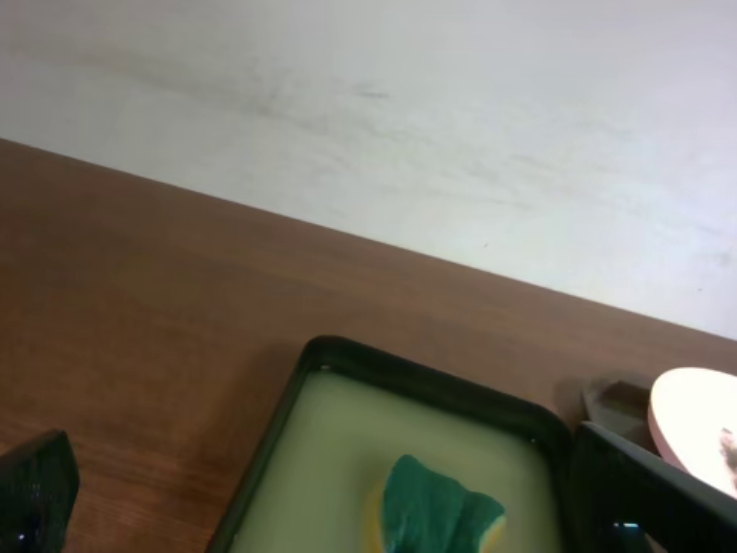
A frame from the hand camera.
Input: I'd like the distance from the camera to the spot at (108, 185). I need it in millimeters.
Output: Around 570 millimeters
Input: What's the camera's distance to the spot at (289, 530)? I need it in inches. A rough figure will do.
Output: Around 10 inches
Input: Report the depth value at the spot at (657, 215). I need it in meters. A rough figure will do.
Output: Around 0.61 meters
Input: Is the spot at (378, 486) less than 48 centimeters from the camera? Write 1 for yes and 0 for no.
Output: 1
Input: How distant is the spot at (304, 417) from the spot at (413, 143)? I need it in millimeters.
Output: Around 368 millimeters
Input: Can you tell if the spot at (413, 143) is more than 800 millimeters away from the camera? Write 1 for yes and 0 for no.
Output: 0
